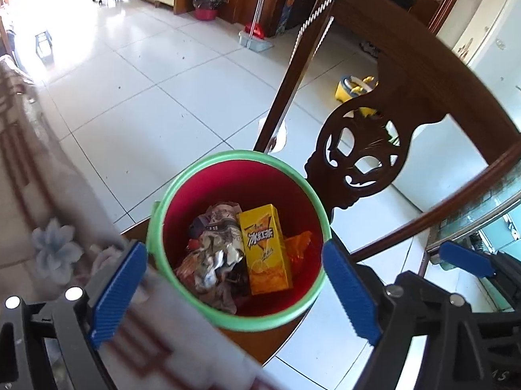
- Do you know how wide the yellow box at x=267, y=260 is? [centimetres] Digits only.
= 5.9
- How far into the scene is the yellow box at x=267, y=260, counting from the camera? [centimetres] Digits only.
= 34.0
